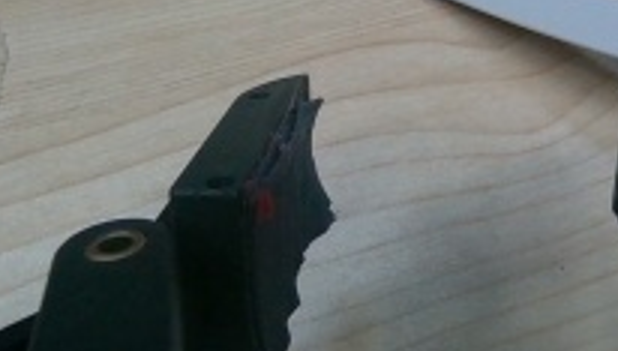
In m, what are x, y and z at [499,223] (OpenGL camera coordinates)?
(0.039, -0.010, -0.130)

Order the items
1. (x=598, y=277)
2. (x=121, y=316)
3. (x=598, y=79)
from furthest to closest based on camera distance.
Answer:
(x=598, y=79), (x=598, y=277), (x=121, y=316)

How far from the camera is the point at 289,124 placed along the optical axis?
90 mm

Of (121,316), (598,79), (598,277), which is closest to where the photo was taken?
(121,316)

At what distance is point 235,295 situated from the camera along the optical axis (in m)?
0.077

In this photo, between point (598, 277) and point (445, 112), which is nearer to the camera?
point (598, 277)

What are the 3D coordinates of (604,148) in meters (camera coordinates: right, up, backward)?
(0.064, 0.006, -0.134)

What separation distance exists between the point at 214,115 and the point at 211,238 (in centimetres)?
8.1

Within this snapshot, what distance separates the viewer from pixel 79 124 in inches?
6.18

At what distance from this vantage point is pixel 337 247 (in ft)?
0.436

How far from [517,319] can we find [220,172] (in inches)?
2.77

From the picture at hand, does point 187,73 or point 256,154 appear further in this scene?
point 187,73

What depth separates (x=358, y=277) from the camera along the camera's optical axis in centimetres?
12.9

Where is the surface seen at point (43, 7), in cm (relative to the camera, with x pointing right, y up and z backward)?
(-6.8, 4.4, -17.7)

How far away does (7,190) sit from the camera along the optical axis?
15.1 centimetres

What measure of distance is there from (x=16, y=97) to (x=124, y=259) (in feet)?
0.355

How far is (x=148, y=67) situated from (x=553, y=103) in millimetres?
97

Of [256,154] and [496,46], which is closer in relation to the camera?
[256,154]

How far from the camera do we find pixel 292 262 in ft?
0.290

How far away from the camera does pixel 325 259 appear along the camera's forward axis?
0.132m

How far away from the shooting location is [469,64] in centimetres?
15.0

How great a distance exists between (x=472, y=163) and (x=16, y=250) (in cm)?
9.5

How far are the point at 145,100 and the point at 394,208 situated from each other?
0.064 meters
